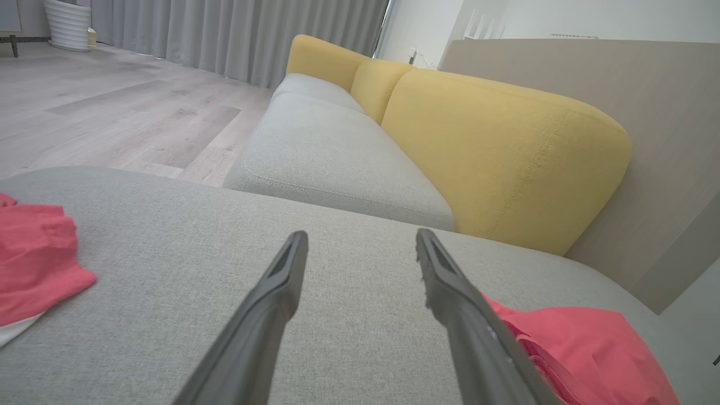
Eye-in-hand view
how much farther pixel x=294, y=66 is than pixel x=662, y=270: 1.903 m.
how much farther pixel x=445, y=195 is than pixel x=98, y=225: 0.592 m.
how much farther pixel x=613, y=171 is than pixel x=587, y=350: 0.396 m.
